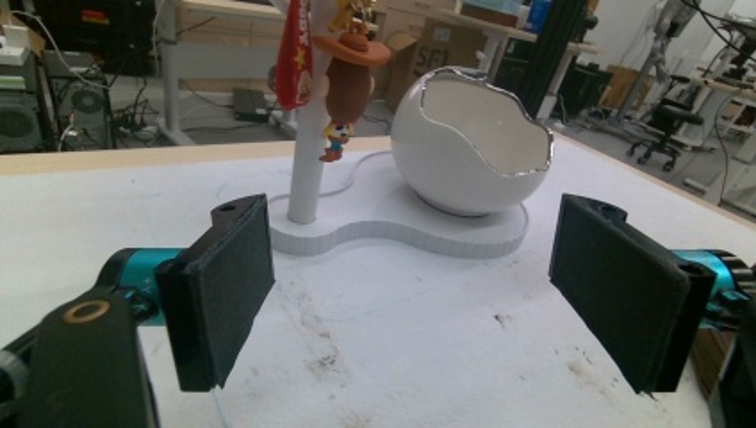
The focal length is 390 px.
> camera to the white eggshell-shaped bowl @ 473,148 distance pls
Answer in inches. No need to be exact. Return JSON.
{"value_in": 11}
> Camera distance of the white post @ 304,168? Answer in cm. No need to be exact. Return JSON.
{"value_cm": 25}
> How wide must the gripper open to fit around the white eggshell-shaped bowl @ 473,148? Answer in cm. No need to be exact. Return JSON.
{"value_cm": 13}
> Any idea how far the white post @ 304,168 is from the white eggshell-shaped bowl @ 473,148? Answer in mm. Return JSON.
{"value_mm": 119}
